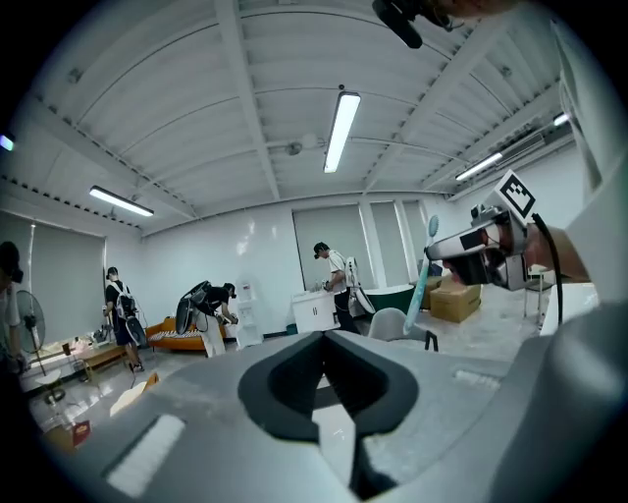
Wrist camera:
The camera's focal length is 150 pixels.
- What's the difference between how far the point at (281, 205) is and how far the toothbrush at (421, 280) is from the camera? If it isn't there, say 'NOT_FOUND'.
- 2.68 meters
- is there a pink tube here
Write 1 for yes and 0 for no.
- 0
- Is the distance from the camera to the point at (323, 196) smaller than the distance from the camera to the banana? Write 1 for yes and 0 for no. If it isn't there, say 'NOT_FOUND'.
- NOT_FOUND
